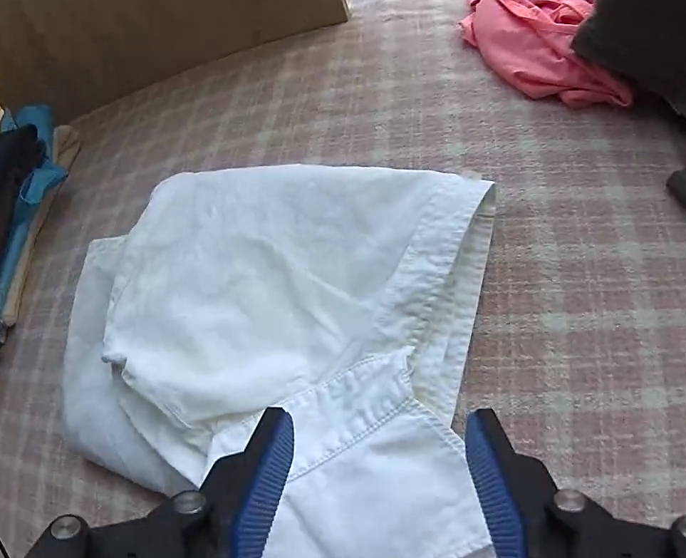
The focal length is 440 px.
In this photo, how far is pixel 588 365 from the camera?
0.514ft

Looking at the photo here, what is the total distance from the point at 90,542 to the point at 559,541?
0.291 ft

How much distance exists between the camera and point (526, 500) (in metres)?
0.07

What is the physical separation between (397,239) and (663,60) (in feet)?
0.63

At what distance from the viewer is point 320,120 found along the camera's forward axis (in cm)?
29.1

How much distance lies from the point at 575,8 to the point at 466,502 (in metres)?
0.31

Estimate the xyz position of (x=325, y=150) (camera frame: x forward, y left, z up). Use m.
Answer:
(0.272, 0.012, 0.082)

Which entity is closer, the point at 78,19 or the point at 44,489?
the point at 44,489

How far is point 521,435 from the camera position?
6.06 inches

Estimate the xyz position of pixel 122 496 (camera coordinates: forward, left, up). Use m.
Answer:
(0.200, 0.125, -0.118)

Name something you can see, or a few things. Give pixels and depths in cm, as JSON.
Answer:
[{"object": "pink-and-cream checked bed cover", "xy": [589, 369], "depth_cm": 15.5}, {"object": "pink garment", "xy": [533, 42], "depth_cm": 24.1}, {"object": "roughly folded shirt", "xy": [276, 320], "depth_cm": 20.3}]

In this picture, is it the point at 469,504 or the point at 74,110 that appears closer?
the point at 469,504

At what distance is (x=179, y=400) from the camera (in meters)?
0.18

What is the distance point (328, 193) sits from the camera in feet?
0.73

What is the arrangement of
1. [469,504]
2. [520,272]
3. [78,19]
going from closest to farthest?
[469,504], [520,272], [78,19]

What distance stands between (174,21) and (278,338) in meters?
0.38

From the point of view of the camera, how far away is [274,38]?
1.280 ft

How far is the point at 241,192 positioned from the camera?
237 mm
